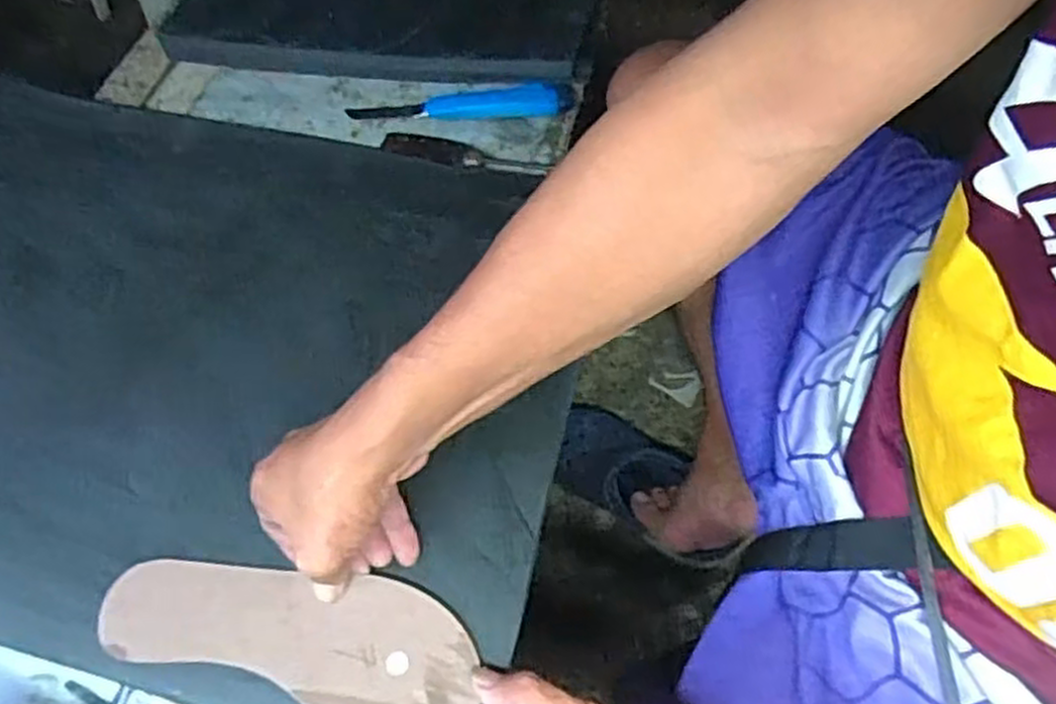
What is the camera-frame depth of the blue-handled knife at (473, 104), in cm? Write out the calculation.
Edge pixels: (346, 109), (574, 102)
Real size parallel to the image plane ≈ 22.6 cm
Apparent size = sqrt((574 - 346)^2 + (109 - 102)^2) = 228 px
Focal length ≈ 780 px
Distance = focal length * real size / apparent size = 780 * 22.6 / 228 = 77.3 cm
